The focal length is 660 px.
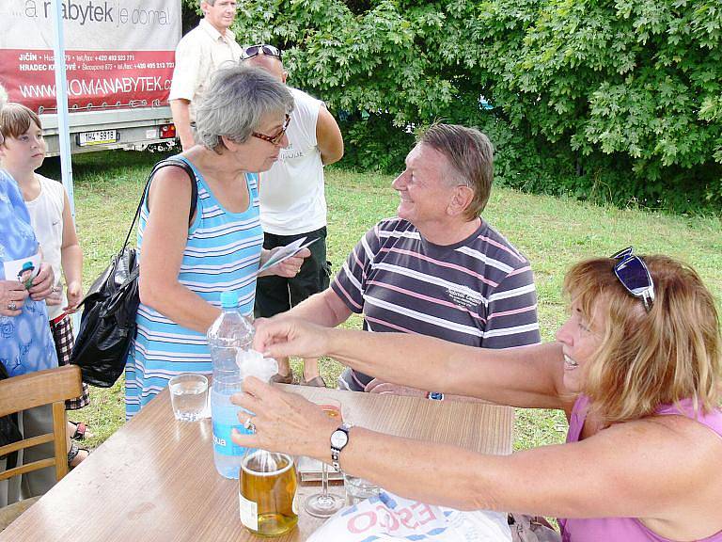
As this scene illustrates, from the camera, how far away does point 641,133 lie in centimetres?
854

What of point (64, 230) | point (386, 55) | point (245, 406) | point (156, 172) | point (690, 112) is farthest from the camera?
point (386, 55)

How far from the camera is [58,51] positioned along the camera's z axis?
11.5 ft

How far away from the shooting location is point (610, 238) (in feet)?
23.4

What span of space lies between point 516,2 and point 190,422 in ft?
30.0

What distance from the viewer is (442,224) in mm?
2357

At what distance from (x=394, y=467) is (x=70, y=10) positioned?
8.30 m

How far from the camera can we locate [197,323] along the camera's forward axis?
2.12 meters

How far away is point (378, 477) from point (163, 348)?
1.21 meters

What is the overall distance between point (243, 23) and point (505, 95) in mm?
4133

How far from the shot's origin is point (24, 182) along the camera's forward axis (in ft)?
9.91

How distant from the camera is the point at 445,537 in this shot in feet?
3.95

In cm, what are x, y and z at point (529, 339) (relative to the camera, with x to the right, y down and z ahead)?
(57, 23, 223)

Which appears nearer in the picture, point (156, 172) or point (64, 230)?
point (156, 172)

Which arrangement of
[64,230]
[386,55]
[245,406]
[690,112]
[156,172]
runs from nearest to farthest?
[245,406] → [156,172] → [64,230] → [690,112] → [386,55]

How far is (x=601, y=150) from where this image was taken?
9281 mm

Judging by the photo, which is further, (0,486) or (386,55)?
(386,55)

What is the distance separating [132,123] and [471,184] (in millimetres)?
7783

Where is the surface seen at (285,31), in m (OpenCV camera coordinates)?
(-1.15, -3.63, 10.05)

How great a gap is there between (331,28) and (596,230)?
5114 millimetres

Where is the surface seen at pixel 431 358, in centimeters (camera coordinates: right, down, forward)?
(20, 25, 188)

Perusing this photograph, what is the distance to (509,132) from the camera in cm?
1017
